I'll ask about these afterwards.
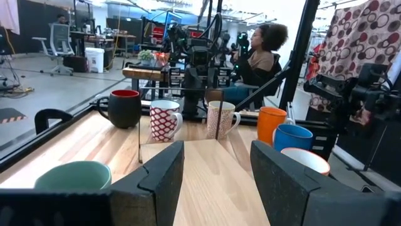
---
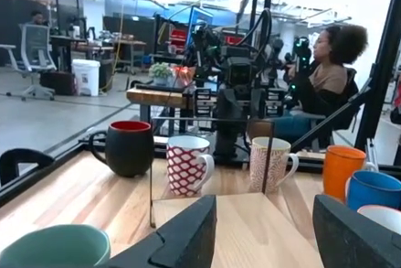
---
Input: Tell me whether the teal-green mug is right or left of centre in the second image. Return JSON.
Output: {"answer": "left"}
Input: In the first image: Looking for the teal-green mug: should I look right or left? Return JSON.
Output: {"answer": "left"}
